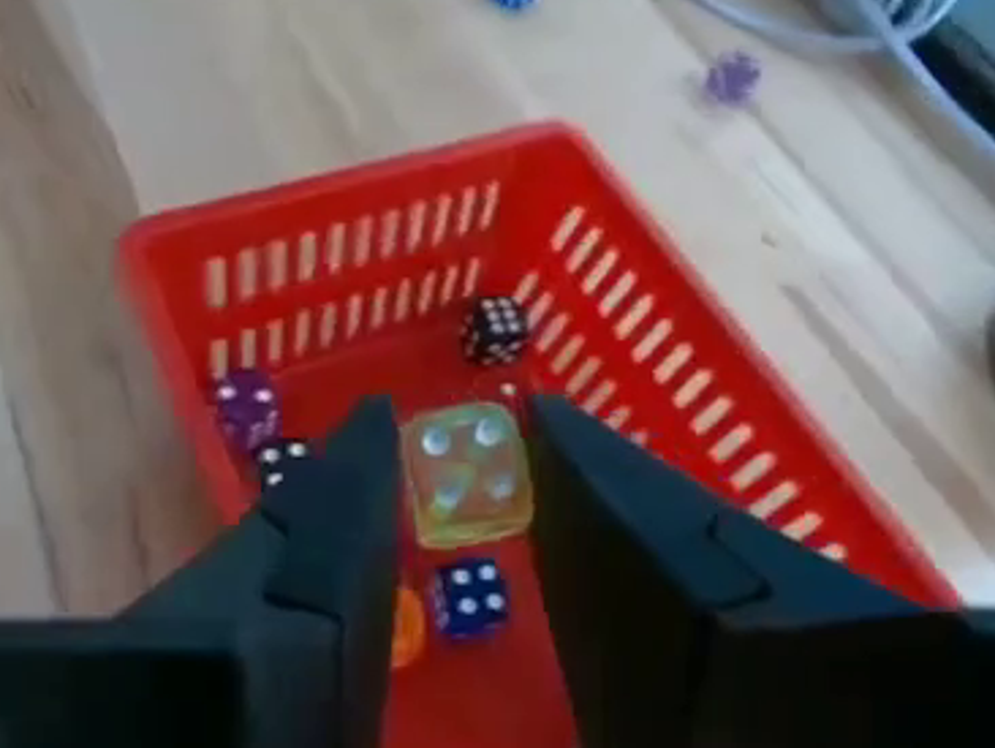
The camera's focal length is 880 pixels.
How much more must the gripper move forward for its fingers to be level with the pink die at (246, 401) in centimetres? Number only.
8.0
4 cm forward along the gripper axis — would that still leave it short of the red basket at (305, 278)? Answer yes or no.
Yes.
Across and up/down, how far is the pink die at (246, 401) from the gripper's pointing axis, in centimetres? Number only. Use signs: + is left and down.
4.2, 4.1
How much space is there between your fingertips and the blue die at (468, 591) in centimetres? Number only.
8.8
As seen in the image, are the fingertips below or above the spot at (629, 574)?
Above.
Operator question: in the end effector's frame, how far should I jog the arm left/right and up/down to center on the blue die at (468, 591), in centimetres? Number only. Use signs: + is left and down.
-0.6, 7.0
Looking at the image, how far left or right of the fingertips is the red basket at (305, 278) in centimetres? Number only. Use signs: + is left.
2.9
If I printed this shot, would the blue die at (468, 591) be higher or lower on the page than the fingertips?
Lower.
